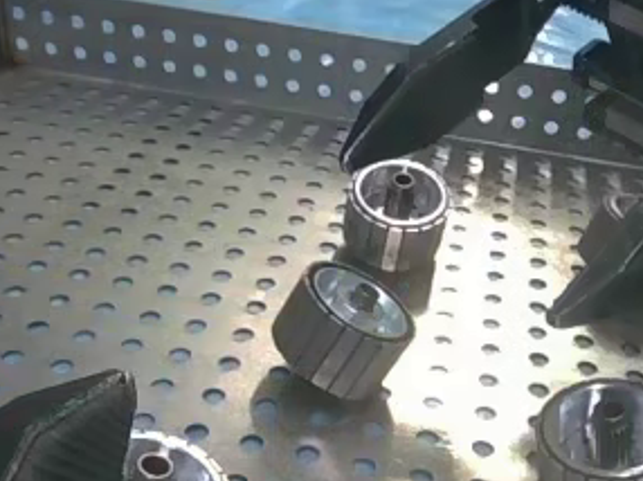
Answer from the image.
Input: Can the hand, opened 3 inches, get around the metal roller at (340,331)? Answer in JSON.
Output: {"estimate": true}
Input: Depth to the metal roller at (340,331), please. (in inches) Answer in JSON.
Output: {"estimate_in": 9.1}
